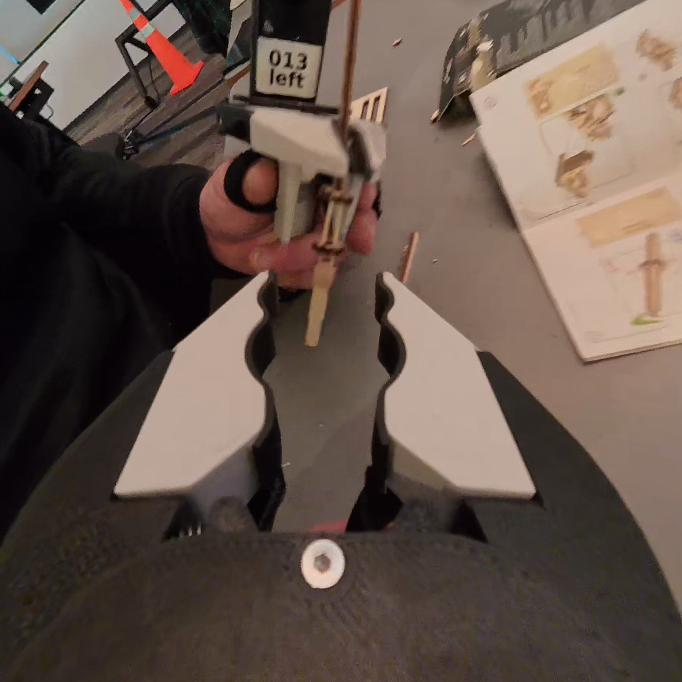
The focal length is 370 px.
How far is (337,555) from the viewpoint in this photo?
0.179 ft

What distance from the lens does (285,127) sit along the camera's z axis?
5.34 inches

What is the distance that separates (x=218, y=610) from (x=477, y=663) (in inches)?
1.20

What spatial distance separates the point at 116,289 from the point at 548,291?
0.971 feet

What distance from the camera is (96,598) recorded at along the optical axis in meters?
0.05

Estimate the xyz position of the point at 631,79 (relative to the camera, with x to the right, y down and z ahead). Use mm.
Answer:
(150, -137, 185)

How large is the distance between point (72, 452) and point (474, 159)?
29.1 cm

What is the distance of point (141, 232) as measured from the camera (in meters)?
0.28

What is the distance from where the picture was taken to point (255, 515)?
0.23 meters

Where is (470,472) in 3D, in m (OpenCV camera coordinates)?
(0.023, 0.023, 0.068)

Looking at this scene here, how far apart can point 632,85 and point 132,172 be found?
33.7cm

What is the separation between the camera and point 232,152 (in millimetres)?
467

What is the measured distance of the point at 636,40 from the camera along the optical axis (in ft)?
0.59

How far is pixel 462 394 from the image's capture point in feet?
0.27

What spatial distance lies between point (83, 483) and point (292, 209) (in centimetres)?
13.6

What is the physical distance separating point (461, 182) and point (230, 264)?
179mm

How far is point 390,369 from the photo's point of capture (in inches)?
4.30

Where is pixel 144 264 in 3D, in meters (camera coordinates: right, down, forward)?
(-0.164, -0.066, 0.296)
